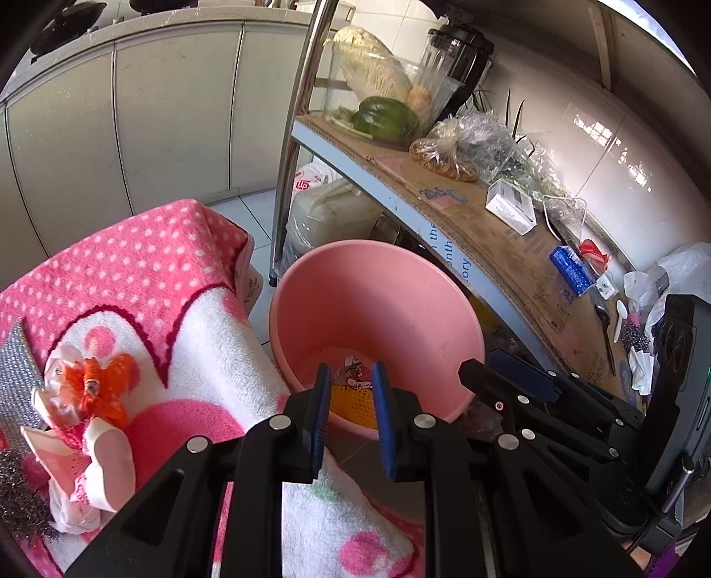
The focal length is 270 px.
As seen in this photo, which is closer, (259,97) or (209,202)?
(259,97)

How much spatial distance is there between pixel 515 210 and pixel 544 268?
0.277 ft

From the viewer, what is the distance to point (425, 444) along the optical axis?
7.3 centimetres

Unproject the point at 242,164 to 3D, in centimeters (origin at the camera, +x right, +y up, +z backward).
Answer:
(-41.9, 52.3, -88.4)

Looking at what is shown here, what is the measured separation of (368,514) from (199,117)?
3.275 ft

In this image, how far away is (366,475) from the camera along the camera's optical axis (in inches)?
17.17

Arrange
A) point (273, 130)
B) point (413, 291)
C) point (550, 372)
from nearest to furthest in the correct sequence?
point (550, 372) < point (413, 291) < point (273, 130)

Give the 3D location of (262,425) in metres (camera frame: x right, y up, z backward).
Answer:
(-0.028, -0.038, -0.075)

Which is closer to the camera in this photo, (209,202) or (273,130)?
(273,130)

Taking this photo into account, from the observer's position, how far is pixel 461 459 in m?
0.061

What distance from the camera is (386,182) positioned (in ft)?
1.073

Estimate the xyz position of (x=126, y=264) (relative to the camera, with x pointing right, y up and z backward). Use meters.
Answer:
(-0.198, 0.033, -0.178)

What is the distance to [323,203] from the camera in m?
0.507

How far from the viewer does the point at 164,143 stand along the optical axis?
604 mm

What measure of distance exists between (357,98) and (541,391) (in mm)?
476

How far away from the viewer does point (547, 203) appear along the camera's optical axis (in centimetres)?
39.8

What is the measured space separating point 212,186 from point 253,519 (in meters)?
1.089

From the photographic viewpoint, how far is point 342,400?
1.288ft

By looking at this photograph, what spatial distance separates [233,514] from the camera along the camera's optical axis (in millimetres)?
42

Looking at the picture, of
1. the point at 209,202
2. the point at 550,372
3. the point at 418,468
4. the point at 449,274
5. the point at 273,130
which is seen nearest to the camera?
the point at 418,468

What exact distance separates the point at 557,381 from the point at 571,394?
0.014 metres

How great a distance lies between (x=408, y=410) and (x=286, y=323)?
0.652 ft

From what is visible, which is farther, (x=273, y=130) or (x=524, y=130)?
(x=273, y=130)
